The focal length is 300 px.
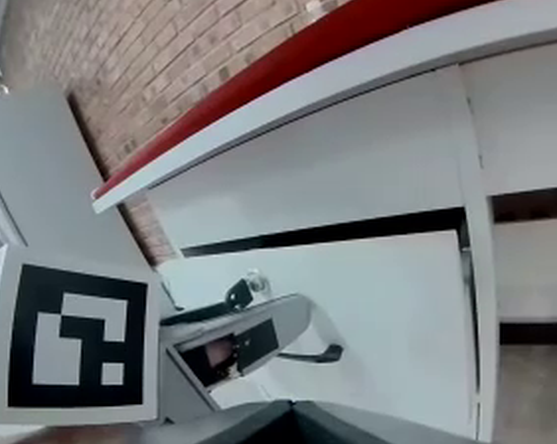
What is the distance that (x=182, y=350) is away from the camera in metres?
0.13

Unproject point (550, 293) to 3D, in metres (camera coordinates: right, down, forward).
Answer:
(0.629, 0.147, 0.532)

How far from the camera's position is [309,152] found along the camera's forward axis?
20.3cm

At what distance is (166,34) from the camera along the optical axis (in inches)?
36.75

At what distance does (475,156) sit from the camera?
5.78 inches

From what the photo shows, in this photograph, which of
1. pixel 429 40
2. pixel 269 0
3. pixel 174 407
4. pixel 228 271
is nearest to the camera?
pixel 429 40

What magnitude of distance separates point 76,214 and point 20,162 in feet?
1.19

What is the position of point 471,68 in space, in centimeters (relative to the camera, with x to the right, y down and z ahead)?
(9.9, -8.3, 13.4)

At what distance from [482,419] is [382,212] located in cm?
22.2

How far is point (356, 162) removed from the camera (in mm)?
188

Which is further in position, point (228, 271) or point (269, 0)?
point (269, 0)

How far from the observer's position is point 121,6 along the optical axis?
38.72 inches

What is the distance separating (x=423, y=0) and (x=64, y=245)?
161.2 cm

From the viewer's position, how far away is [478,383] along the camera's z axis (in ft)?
0.65

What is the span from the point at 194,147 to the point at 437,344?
0.636ft

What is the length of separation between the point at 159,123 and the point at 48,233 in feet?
2.45

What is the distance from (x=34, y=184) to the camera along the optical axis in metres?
1.20

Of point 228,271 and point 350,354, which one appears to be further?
point 228,271

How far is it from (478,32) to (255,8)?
856mm

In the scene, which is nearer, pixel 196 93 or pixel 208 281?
pixel 208 281

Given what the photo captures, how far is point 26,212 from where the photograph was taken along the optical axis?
1.15 meters

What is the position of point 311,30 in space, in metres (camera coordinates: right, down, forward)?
(0.012, -0.074, 0.107)

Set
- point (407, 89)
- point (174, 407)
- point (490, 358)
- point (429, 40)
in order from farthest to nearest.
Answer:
point (490, 358) → point (407, 89) → point (174, 407) → point (429, 40)
